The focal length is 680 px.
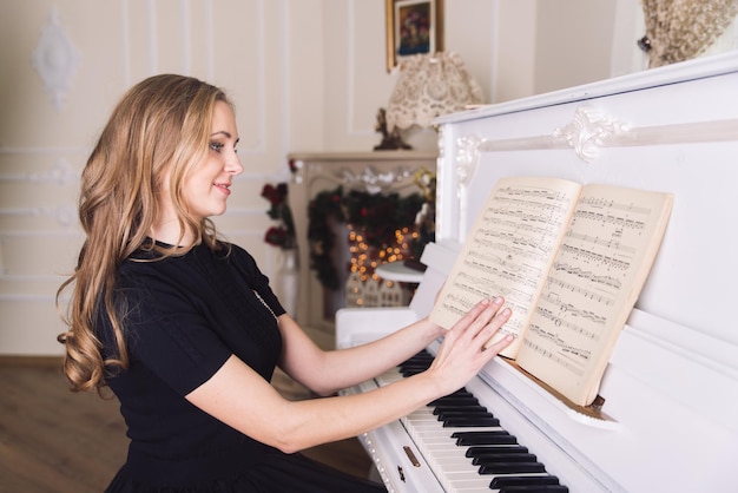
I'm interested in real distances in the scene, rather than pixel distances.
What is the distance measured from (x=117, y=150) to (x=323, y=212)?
254 centimetres

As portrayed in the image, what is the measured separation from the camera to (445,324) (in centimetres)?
140

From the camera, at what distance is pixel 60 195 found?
13.9ft

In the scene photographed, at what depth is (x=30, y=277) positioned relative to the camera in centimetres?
429

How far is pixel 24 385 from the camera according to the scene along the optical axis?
3.95 m

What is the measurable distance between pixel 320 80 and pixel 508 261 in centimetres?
332

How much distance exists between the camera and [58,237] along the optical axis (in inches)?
169

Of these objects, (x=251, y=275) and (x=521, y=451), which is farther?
(x=251, y=275)

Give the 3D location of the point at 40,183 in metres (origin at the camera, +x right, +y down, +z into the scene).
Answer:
(-2.05, -0.39, 4.24)

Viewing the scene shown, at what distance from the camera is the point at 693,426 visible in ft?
2.89

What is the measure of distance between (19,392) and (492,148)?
10.9 ft

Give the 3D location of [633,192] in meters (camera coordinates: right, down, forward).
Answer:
(0.41, -0.08, 1.06)

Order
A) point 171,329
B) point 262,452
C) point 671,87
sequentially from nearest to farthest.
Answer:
point 671,87 < point 171,329 < point 262,452

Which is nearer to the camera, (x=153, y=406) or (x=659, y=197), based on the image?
(x=659, y=197)

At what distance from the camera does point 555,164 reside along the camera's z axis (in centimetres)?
133

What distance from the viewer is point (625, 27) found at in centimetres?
259

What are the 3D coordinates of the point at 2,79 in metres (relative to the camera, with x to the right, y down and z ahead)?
(-2.26, -1.03, 4.18)

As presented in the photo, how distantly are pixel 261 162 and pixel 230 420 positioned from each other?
3.33 meters

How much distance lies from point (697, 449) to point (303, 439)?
0.63m

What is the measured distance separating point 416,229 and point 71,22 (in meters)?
2.66

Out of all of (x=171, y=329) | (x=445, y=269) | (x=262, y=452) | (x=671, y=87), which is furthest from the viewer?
(x=445, y=269)

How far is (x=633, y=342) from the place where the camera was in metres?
1.00

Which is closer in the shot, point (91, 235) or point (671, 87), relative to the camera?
point (671, 87)
